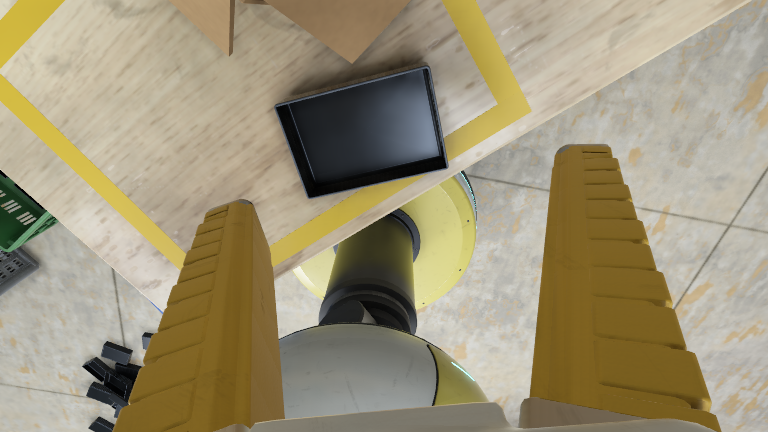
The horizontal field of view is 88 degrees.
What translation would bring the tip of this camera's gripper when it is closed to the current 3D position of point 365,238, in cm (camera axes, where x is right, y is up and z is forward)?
(-4.2, -4.8, 58.4)

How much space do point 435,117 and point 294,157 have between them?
0.306 ft

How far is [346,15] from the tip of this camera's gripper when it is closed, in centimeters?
9.5

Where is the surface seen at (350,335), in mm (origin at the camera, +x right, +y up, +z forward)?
(-34, -121, 402)

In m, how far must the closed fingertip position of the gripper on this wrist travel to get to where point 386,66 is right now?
0.116

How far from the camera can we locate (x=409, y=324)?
62.6 cm

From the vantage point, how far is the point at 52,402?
1.601 m

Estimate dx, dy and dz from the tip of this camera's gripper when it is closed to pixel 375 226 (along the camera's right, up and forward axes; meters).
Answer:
(-0.024, -0.026, 0.624)

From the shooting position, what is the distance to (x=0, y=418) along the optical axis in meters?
1.659

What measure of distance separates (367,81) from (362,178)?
0.220 feet

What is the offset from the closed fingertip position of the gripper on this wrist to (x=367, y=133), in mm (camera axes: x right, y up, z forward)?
(-18, 49, 94)

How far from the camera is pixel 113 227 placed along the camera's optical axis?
0.304 meters

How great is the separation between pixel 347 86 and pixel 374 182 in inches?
2.44

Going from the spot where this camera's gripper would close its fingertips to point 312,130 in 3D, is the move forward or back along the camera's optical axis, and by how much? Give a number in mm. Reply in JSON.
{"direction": "forward", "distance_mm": 94}

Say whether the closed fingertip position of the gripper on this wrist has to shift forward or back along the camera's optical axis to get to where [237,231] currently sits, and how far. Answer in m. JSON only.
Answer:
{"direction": "back", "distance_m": 0.029}

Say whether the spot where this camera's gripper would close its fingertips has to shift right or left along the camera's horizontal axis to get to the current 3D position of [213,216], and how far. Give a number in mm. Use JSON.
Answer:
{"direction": "left", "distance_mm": 74}

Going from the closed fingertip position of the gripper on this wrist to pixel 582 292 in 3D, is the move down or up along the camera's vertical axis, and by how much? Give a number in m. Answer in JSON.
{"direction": "down", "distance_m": 0.020}

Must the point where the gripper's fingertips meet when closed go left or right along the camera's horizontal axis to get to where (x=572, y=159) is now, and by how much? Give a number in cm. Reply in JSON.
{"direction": "right", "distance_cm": 5.7}

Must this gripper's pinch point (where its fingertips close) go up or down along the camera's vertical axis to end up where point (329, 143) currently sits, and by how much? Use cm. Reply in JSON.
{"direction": "up", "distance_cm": 4.3}

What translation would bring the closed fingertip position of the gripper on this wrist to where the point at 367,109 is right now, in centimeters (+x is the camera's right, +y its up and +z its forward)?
(-1.8, 6.3, 8.7)
